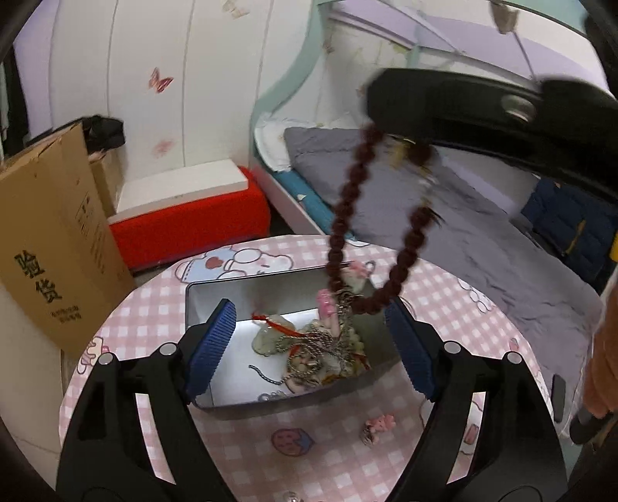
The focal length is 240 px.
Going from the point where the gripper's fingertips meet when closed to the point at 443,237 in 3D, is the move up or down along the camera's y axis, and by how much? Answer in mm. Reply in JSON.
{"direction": "up", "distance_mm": 37}

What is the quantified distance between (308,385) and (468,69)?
182.8 cm

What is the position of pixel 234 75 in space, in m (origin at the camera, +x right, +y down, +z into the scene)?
(-0.379, -0.809, 0.946)

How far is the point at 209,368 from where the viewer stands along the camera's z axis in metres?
0.079

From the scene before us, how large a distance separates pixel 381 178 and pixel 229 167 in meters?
0.752

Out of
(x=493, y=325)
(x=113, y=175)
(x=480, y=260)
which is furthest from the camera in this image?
(x=113, y=175)

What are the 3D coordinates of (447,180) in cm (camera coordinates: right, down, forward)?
(73.8, -30.9, 111.0)

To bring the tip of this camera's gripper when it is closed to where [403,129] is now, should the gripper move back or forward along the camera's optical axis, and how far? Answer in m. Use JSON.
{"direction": "back", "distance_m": 0.079}

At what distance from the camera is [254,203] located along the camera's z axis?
1092 mm

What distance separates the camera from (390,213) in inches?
31.77

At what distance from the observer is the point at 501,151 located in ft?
0.126

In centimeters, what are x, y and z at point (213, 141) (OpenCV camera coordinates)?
(-51.9, -51.2, 112.8)

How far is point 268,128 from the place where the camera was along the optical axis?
116.2 centimetres

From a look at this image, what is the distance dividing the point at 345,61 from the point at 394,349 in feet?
5.082

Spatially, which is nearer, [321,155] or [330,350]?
[330,350]

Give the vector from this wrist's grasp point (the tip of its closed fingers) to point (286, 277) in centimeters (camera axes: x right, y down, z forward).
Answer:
(-1.9, -0.4, 5.4)

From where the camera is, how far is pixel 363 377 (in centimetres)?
13.5

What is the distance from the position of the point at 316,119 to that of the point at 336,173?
617mm

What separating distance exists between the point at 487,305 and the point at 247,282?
321 mm

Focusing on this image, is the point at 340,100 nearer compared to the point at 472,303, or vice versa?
the point at 472,303

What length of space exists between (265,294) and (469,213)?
1.022m

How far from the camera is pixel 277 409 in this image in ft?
0.449

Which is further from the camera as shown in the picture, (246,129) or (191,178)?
(246,129)

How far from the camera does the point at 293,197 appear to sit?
973mm

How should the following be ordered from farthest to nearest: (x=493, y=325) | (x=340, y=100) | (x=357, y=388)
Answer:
(x=340, y=100), (x=493, y=325), (x=357, y=388)

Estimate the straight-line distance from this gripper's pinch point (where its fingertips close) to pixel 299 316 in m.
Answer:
0.101

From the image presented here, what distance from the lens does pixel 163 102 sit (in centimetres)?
84.2
